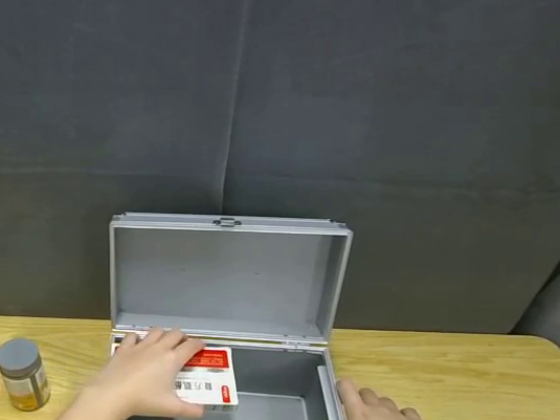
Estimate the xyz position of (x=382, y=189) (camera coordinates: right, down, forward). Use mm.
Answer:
(112, -24, 666)

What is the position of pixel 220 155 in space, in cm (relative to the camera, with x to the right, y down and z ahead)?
(-6.2, -6.6, 56.5)

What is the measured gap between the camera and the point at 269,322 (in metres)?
0.64

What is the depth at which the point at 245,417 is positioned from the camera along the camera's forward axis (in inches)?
25.33

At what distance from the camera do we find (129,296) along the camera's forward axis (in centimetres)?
61.6

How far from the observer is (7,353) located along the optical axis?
1.795ft

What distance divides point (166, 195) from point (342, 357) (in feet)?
1.20

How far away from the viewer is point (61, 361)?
2.148 ft

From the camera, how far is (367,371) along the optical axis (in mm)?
750

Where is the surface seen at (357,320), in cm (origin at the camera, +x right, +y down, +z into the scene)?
(10.7, 17.9, 80.1)

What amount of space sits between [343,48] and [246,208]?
0.22 metres

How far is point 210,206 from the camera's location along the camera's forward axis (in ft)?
1.98

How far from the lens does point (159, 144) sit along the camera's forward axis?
0.56 m

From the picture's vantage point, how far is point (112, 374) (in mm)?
441
